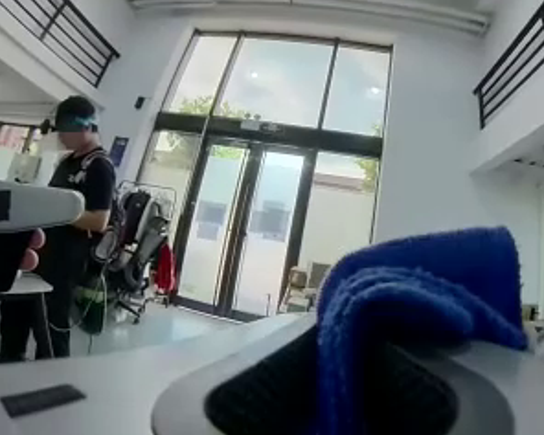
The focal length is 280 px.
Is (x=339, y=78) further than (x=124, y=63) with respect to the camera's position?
No

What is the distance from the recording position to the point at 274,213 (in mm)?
3776

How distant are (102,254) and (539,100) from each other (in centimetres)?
335.8

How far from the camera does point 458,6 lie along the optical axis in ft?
9.499

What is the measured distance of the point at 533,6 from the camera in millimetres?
1583

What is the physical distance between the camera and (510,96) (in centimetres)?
221.2

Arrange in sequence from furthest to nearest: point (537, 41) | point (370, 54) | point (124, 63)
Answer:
point (124, 63) > point (370, 54) > point (537, 41)

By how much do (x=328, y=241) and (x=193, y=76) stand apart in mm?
3507

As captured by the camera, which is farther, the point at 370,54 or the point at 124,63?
the point at 124,63

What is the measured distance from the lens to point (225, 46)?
172.81 inches

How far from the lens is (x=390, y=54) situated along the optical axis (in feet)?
11.882

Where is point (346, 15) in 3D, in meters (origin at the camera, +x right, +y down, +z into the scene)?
(1.019, -3.149, 3.533)

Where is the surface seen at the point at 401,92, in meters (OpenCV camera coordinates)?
(1.736, -1.725, 3.277)

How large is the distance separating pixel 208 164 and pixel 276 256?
1655 millimetres

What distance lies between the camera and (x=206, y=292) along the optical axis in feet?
12.699

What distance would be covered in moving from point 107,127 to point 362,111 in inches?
157.75

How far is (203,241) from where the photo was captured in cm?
396.4

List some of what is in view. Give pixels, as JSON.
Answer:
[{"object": "cloth", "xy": [390, 318]}]
